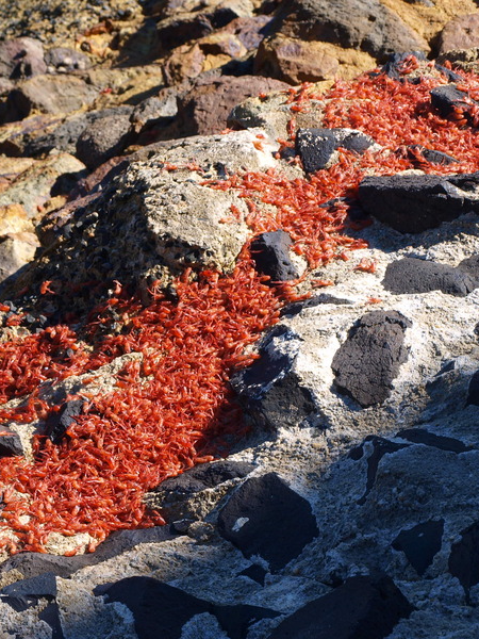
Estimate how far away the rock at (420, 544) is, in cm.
431.6
